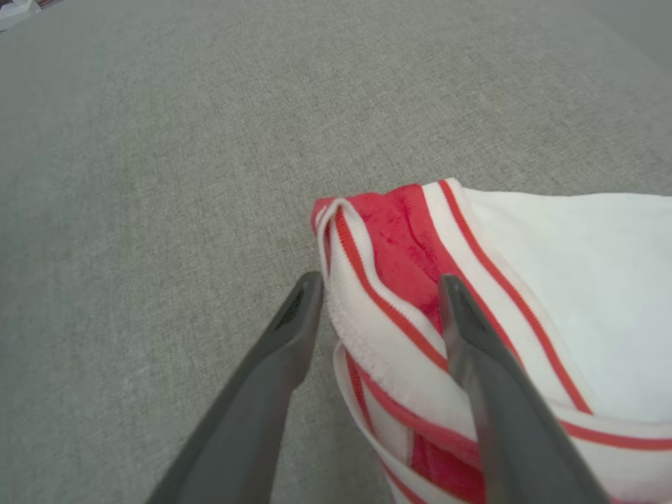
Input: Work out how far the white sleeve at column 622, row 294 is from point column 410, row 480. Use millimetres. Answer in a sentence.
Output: It comes to 102 millimeters.
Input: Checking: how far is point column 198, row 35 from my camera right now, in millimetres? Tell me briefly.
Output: 243 millimeters, roughly.
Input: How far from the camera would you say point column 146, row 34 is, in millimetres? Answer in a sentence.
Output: Point column 146, row 34 sits about 257 millimeters away.
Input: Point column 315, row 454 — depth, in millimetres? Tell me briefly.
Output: Roughly 116 millimeters.
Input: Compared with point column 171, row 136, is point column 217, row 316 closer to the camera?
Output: Yep
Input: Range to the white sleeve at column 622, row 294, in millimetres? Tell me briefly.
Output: About 120 millimeters from the camera.
